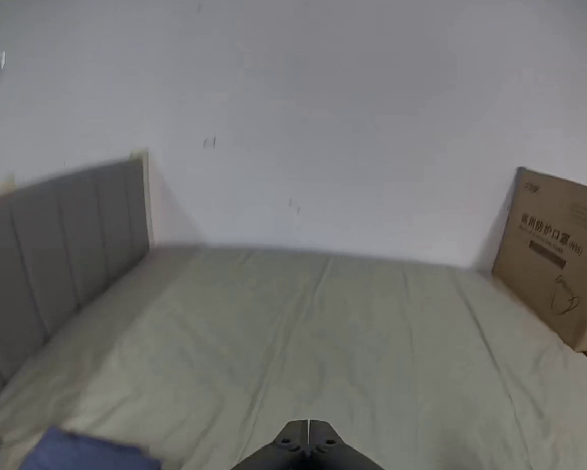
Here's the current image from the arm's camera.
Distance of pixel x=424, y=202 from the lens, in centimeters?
~107.4 centimeters.
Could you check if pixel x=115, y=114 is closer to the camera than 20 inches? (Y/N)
N.
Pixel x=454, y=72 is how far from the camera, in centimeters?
~91.7 centimeters.
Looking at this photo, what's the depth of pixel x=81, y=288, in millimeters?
~657 millimeters.
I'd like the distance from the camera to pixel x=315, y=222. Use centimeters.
~111.4 centimeters.
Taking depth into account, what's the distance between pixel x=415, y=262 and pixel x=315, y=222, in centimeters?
~43.5 centimeters.
